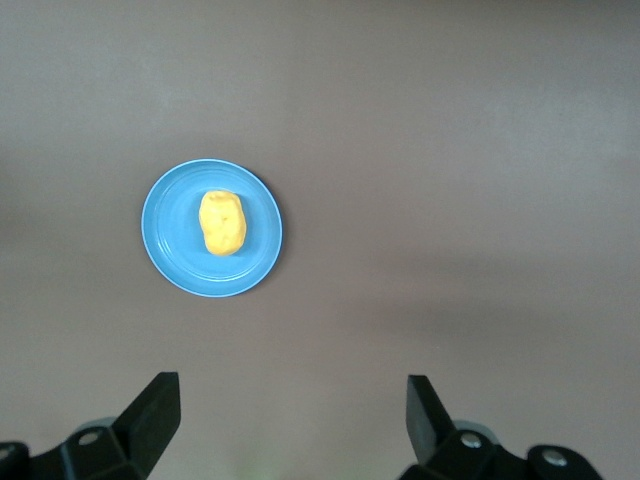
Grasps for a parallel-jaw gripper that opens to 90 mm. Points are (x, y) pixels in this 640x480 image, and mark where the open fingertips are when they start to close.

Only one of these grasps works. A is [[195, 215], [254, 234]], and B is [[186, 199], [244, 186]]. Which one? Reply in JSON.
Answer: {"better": "A", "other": "slips"}

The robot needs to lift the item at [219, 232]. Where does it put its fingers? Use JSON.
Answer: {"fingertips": [[197, 221], [253, 221]]}

